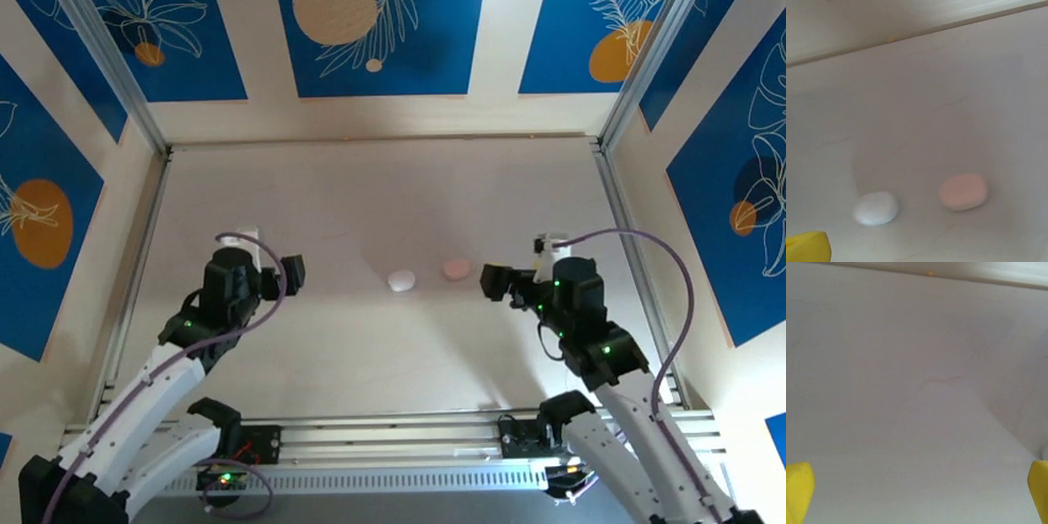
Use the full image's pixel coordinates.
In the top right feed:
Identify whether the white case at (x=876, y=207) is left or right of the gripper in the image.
Left.

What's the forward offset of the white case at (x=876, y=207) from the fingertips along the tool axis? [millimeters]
Roughly 197 millimeters.

